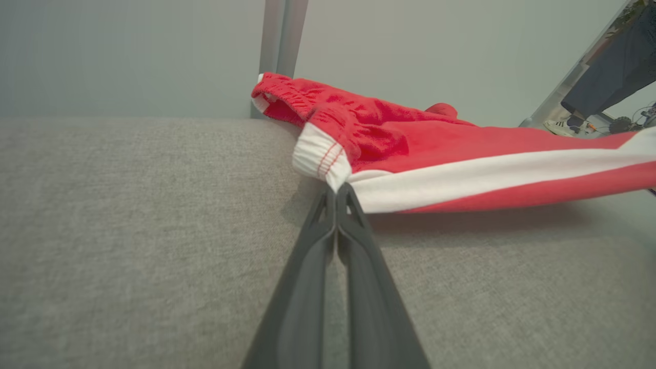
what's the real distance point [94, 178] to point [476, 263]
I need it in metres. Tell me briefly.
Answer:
A straight line from point [94, 178] to point [476, 263] would be 0.206 m long.
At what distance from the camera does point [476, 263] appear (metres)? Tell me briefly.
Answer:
The z-distance from the camera to point [476, 263] is 0.138 m.
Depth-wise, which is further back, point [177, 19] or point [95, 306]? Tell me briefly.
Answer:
Measured from the camera, the farther of point [177, 19] and point [95, 306] is point [177, 19].
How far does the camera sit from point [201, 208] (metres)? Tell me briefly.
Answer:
From the lens, point [201, 208] is about 0.122 m away.
